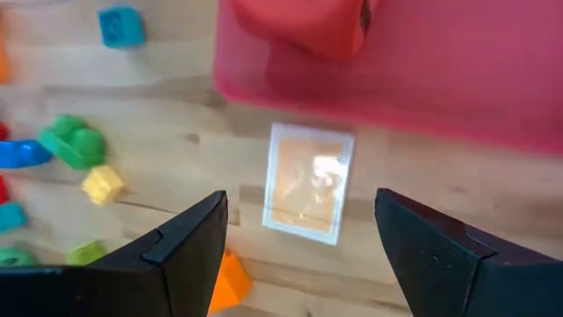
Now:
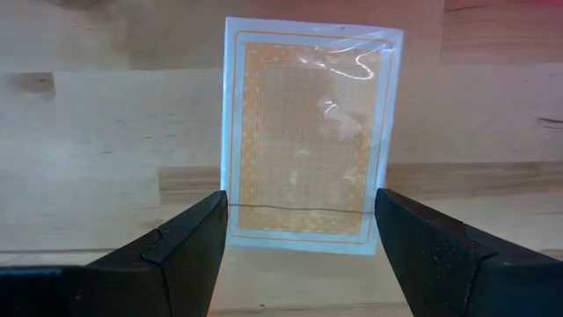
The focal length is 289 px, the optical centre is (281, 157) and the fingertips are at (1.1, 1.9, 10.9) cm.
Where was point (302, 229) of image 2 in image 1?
[301, 225]
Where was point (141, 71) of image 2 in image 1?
[237, 137]
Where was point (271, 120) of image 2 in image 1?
[291, 170]
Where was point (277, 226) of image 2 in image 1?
[289, 220]
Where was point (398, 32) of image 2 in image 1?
[351, 136]
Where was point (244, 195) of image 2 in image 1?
[274, 203]
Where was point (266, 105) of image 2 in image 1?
[288, 164]
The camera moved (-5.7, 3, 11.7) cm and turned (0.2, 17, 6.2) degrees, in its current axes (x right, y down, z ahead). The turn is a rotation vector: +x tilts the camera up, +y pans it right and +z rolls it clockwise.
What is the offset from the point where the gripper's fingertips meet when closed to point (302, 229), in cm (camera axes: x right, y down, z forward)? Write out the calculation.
Same point in image 1: (301, 225)
Lens distortion: small
With the camera's turn undone = (301, 225) rotated by (-0.2, -17, -6.2) degrees = (222, 230)
Parallax in x = 222 - 302 = -80 px
Pixels from centre = 222 - 281 = -59 px
Depth = (focal length * move right - pixels from centre * move ahead) / parallax = (289 * (-5.7) - (-59) * 11.7) / (-80) = (-1647.3 - (-690.3)) / (-80) = -957 / (-80) = 12.0 cm
Right of the camera = (x - centre x) * depth / focal length = (302 - 281) * 12.0 / 289 = 0.9 cm
Down from the camera = (y - centre y) * depth / focal length = (229 - 157) * 12.0 / 289 = 3.0 cm
Offset = (right, down, depth) - fingertips = (0.9, 3.0, 12.0) - (1.1, 1.9, 10.9) = (-0.2, 1.1, 1.1) cm
Between the fingers? maybe
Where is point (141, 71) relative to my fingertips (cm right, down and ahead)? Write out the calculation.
Same point in image 1: (237, 137)
Lens distortion: small
With the camera's turn undone = (237, 137) rotated by (-0.2, -17, -6.2) degrees = (140, 146)
Parallax in y = 146 - 71 = 75 px
Pixels from centre = 146 - 157 = -11 px
Depth = (focal length * move down - pixels from centre * move ahead) / parallax = (289 * 3 - (-11) * 11.7) / 75 = (867 - (-128.7)) / 75 = 995.7 / 75 = 13.3 cm
Right of the camera = (x - centre x) * depth / focal length = (141 - 281) * 13.3 / 289 = -6.4 cm
Down from the camera = (y - centre y) * depth / focal length = (71 - 157) * 13.3 / 289 = -4.0 cm
Offset = (right, down, depth) - fingertips = (-6.4, -4.0, 13.3) - (1.1, 1.9, 10.9) = (-7.5, -5.9, 2.4) cm
Between the fingers? no
